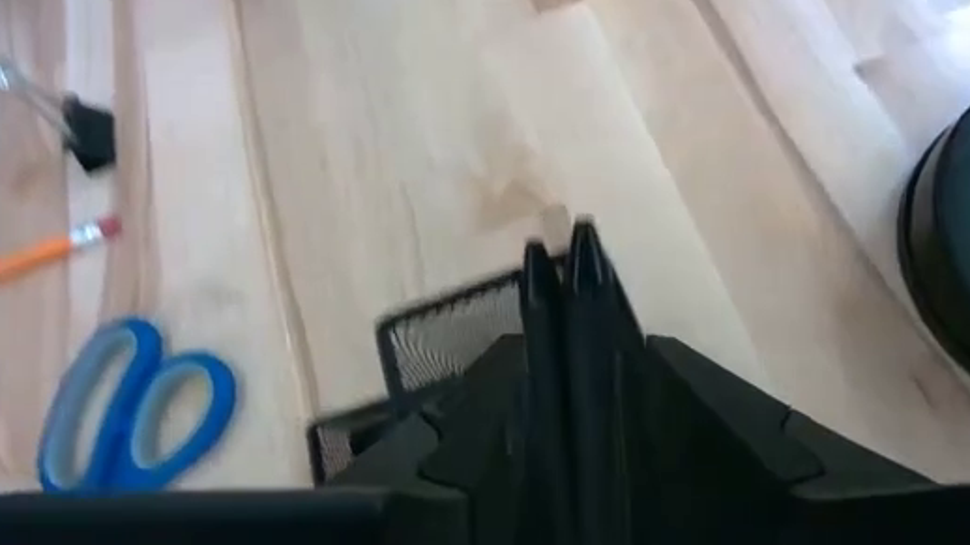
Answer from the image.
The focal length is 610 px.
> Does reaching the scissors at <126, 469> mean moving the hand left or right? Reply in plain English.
Looks like left.
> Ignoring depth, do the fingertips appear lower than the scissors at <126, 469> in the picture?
No.
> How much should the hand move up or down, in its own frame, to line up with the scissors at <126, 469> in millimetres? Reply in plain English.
Offset is 97 mm down.
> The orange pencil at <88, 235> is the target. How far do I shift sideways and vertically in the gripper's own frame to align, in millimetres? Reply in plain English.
The alignment correction needed for the orange pencil at <88, 235> in the tool frame is 219 mm left and 30 mm down.
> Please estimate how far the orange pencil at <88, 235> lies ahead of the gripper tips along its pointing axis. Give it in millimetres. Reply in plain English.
I'd say 170 mm.
